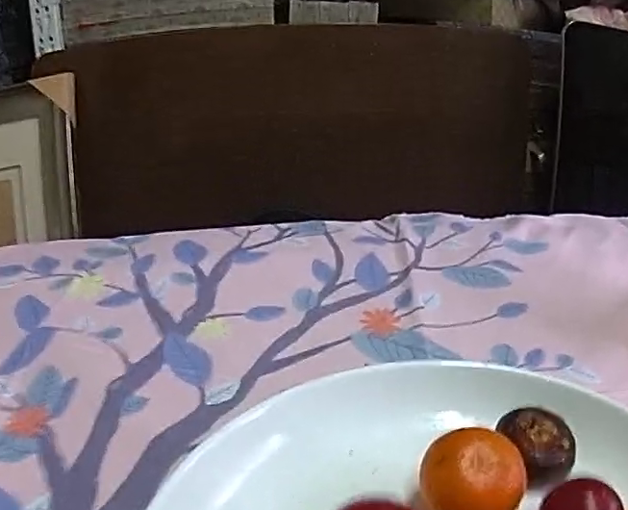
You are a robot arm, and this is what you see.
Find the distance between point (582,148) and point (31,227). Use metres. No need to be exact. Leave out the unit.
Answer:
0.99
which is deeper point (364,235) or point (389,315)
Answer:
point (364,235)
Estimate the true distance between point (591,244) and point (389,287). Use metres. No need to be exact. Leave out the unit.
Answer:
0.22
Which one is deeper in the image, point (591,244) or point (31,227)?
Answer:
point (31,227)
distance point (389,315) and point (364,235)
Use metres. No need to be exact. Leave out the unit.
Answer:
0.11
